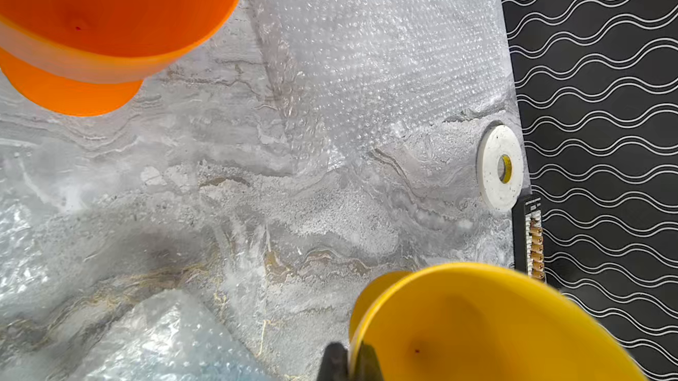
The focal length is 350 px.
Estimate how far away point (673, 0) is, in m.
0.45
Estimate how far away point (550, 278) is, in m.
0.69
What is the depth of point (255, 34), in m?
0.29
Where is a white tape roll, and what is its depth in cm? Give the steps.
Location: (498, 154)
Endpoints: (498, 125), (501, 210)
Size in the image = sqrt((501 - 498)^2 + (210 - 125)^2) = 85 px
Real size: about 12.1 cm
Depth = focal length * real size / size in the image = 350 * 12.1 / 85 = 49.8 cm
